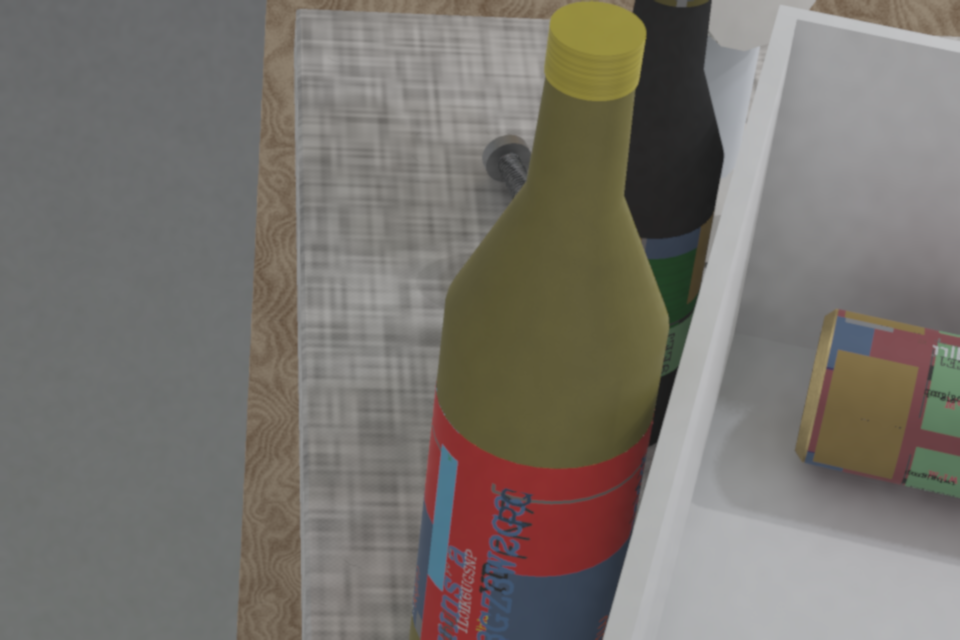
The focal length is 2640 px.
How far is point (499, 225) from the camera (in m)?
0.867
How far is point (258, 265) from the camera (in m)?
1.715
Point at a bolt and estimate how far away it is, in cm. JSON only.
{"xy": [508, 161], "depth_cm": 124.2}
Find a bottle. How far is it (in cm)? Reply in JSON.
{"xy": [547, 371], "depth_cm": 86.0}
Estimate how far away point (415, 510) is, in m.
1.079
